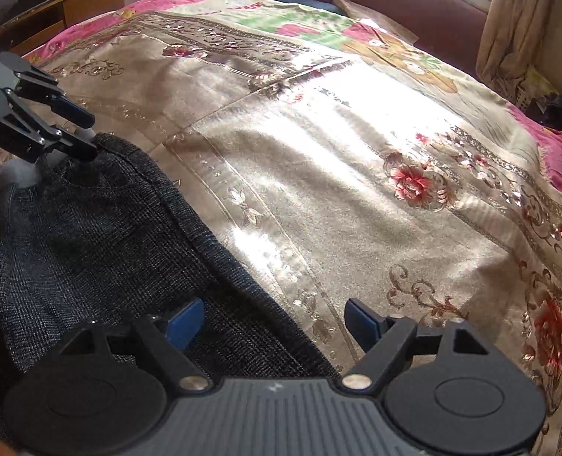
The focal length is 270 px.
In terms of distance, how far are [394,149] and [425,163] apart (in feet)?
0.136

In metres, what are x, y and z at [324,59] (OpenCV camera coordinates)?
(0.073, -0.282, 0.395)

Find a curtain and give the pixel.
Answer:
[509, 35]

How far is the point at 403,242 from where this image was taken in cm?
23.0

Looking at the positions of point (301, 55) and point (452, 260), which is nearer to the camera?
point (452, 260)

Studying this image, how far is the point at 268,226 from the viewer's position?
8.48 inches

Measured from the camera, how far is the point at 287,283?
192 mm

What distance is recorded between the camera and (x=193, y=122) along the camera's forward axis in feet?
0.870

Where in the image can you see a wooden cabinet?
(73,8)

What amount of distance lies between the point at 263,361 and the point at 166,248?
102 millimetres

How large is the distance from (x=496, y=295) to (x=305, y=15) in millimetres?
810

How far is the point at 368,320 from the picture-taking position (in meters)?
0.107

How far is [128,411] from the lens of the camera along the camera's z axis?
0.131 feet

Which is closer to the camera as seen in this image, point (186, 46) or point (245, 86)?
point (245, 86)

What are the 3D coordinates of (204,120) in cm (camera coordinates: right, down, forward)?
(-7.9, -11.3, 26.8)

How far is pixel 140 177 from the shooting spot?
208 millimetres

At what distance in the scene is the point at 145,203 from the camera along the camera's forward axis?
0.645ft

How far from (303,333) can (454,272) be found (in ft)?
0.510

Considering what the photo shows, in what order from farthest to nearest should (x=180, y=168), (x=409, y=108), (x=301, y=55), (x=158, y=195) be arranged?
(x=301, y=55) > (x=409, y=108) > (x=180, y=168) > (x=158, y=195)
